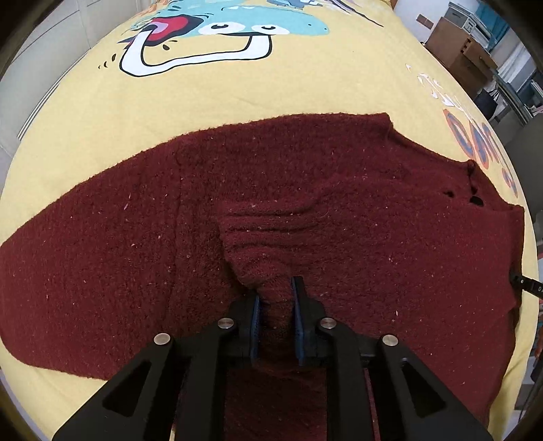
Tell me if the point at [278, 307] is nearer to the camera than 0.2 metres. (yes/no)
Yes.
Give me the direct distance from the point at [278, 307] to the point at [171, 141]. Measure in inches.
4.9 inches.
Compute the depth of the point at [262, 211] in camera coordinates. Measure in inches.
4.6 inches.
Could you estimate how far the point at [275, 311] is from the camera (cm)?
9.5 centimetres.
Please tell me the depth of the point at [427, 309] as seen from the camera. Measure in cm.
11.5 centimetres.
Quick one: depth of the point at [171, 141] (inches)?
4.8 inches.
